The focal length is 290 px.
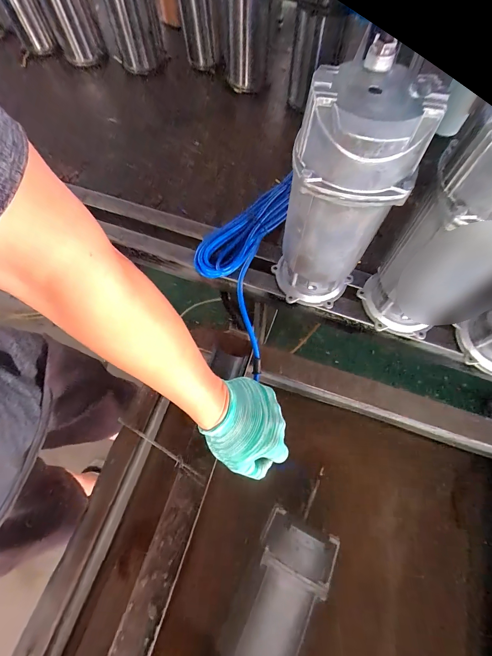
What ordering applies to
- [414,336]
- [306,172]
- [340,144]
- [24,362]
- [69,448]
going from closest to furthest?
[340,144], [306,172], [24,362], [414,336], [69,448]

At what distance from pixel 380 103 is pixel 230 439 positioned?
377 millimetres

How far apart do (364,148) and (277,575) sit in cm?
56.2

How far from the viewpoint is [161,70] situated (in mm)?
816

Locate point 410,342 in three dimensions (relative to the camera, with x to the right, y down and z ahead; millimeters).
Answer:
(281, 25, 499)

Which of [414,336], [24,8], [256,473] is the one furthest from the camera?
[24,8]

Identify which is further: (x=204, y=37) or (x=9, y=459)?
(x=204, y=37)

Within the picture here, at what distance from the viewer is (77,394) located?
495 mm

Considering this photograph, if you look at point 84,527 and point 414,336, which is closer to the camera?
point 84,527

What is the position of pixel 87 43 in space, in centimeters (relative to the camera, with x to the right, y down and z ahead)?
(-44.0, -79.0, 81.2)

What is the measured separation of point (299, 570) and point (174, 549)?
0.198 meters

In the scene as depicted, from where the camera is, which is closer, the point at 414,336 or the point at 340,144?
the point at 340,144

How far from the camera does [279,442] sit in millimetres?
361

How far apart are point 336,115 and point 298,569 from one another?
575 mm

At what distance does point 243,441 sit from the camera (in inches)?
13.88

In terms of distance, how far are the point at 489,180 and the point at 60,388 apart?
59.7 cm

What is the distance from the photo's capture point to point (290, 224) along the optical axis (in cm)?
37.6

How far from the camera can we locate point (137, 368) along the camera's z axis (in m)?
0.266

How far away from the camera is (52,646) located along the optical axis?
356 mm

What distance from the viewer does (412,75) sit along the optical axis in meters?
0.271

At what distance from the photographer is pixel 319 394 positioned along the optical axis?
0.478 metres

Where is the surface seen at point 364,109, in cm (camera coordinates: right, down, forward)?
(10.8, -19.8, 26.5)

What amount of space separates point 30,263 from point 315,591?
54.3 cm
